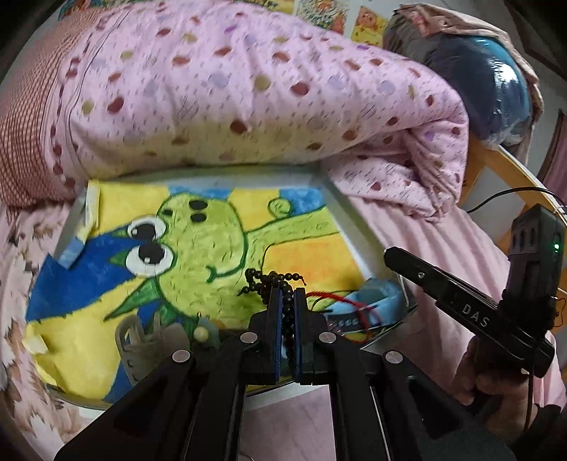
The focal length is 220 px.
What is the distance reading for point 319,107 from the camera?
19.3cm

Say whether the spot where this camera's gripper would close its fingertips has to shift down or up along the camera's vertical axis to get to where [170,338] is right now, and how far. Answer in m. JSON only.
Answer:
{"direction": "down", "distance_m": 0.036}

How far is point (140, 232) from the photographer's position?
20.6 cm

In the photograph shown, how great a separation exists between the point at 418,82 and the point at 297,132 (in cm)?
19.3

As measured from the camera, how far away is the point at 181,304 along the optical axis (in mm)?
169

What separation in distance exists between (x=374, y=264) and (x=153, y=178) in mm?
292

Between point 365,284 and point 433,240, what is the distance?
0.675ft

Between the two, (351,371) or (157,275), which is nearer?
(351,371)

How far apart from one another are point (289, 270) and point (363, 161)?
0.233 metres

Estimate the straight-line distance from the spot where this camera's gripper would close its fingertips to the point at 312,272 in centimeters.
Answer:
9.9

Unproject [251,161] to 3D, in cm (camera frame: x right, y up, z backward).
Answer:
(-4.3, 9.9, -26.3)

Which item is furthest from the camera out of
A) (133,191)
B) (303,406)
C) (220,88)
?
(133,191)

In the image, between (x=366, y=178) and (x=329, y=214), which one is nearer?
(x=329, y=214)

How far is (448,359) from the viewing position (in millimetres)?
162

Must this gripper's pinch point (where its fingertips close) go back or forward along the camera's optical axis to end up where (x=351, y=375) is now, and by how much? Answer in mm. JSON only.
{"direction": "back", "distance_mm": 75}

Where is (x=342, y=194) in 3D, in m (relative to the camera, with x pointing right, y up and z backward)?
(0.078, 0.061, -0.283)

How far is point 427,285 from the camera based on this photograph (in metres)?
0.135

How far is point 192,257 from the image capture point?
0.669ft

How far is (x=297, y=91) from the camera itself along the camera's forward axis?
18.0 cm

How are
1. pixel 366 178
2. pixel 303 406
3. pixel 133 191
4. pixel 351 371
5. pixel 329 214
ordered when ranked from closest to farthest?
1. pixel 351 371
2. pixel 303 406
3. pixel 133 191
4. pixel 329 214
5. pixel 366 178

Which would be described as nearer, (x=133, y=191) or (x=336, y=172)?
(x=133, y=191)

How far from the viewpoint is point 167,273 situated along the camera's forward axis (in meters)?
0.184

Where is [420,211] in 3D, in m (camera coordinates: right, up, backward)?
(0.240, 0.049, -0.330)

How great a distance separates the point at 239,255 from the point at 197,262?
1.74 inches

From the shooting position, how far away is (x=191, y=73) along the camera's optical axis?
0.148 meters

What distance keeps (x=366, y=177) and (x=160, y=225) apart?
31.7 centimetres

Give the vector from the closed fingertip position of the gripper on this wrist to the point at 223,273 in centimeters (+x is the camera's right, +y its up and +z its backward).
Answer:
(-5.9, 0.2, -7.0)
